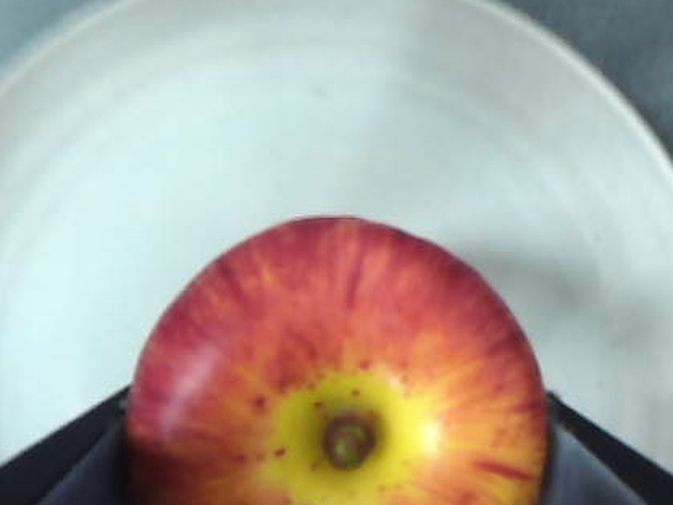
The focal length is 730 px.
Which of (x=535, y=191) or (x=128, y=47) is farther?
(x=128, y=47)

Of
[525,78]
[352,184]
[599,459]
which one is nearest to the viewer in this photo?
[599,459]

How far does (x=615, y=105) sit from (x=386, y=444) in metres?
0.093

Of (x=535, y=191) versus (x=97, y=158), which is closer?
(x=535, y=191)

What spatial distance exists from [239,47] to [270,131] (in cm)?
2.3

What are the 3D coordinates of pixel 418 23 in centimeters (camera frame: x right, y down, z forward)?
(2.0, -5.6, 17.8)

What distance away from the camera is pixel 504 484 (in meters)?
0.109

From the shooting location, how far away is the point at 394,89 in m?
0.188

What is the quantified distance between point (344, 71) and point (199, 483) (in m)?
0.119

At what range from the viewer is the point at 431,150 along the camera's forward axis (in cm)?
18.6

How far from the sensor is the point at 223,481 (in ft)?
0.347

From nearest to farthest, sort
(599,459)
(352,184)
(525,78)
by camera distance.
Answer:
(599,459), (525,78), (352,184)

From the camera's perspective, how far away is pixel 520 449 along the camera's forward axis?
0.110 m

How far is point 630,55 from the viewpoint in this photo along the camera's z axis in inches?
7.24

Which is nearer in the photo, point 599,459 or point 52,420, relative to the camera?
point 599,459

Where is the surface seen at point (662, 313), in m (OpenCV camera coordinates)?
(0.070, 0.013, 0.155)

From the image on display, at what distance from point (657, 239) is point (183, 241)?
0.118m

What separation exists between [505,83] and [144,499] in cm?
12.0

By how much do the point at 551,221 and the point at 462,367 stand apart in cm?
7.3

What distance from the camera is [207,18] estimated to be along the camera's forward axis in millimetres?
192

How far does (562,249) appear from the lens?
169mm

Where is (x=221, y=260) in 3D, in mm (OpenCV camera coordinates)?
(-18, 1, 116)

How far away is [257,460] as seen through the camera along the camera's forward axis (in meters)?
0.106
